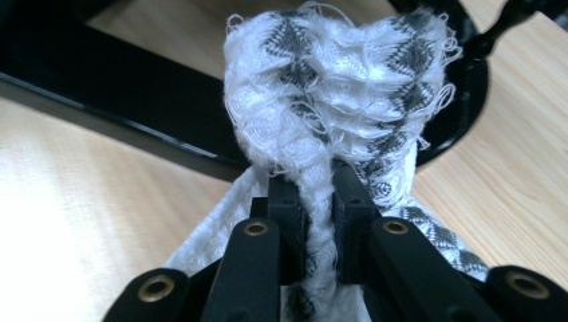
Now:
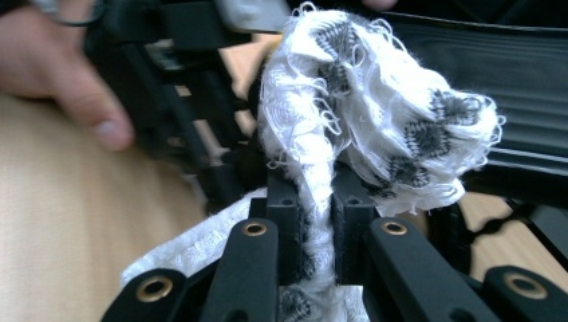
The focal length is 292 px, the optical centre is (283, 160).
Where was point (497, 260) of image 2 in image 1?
[530, 76]
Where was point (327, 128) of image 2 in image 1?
moved
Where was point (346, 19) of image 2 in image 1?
moved
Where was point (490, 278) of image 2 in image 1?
on the gripper
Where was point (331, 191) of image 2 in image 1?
moved
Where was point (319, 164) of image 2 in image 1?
moved
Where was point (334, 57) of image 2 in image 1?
moved
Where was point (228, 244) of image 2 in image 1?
on the gripper
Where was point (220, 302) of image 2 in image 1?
on the gripper
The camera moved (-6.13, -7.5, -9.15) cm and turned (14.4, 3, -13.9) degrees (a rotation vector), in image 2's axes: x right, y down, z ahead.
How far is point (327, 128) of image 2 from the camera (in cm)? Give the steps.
Same point in image 1: it moved, so can't triangulate
Depth ≈ 9.3 cm
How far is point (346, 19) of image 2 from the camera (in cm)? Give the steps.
Same point in image 1: it moved, so can't triangulate
Depth ≈ 9.0 cm
